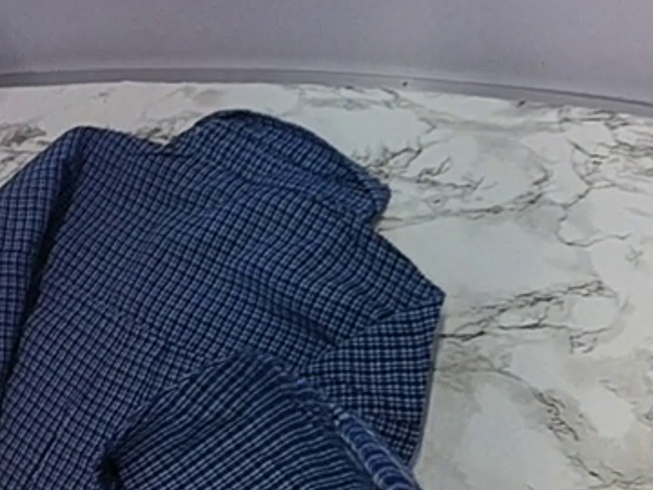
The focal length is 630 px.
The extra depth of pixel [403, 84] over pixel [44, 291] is 82 mm.
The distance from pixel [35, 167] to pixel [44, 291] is 102 mm.
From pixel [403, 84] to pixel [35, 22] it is 373 mm.
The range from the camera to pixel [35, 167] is 475 mm.
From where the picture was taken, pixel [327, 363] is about 372 mm away.
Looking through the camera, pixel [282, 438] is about 337 mm away.
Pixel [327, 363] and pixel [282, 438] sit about 56 mm from each other.
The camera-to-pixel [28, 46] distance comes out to 591 mm.
